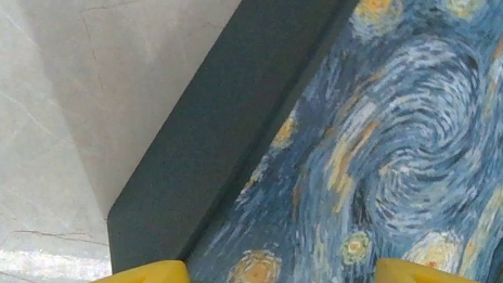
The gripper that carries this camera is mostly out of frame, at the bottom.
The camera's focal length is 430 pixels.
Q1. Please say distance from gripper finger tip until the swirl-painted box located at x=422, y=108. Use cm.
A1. 5.4 cm

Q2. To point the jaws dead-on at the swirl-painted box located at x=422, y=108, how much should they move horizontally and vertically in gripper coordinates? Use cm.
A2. right: 3.6 cm, then up: 2.9 cm

